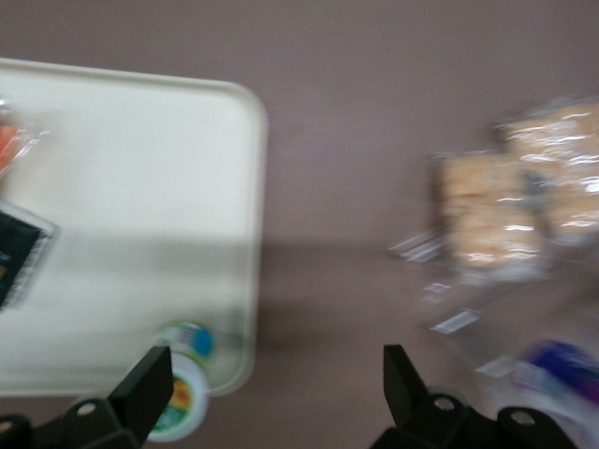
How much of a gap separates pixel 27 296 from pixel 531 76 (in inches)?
19.29

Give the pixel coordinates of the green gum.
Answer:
(180, 391)

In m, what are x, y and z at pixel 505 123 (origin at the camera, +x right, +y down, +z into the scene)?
(0.187, -0.094, 0.331)

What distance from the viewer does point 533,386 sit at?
0.256 metres

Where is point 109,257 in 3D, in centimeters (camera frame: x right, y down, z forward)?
(-16.5, 2.8, 30.4)

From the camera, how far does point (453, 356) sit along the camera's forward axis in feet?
1.169

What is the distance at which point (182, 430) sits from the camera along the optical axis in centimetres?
23.6

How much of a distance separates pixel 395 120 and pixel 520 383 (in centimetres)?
23.8

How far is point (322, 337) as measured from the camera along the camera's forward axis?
33.8cm

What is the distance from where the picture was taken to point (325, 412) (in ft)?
1.134

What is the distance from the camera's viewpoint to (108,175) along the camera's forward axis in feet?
0.978

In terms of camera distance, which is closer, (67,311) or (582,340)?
(67,311)

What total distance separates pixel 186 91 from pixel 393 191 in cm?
20.0

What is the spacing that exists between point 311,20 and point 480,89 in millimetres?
167

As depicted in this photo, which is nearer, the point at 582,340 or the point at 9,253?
the point at 9,253

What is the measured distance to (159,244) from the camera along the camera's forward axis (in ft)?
1.013

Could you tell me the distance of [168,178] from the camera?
30.5 centimetres

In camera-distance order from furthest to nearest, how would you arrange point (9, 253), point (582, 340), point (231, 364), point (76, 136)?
point (582, 340) > point (231, 364) > point (76, 136) > point (9, 253)
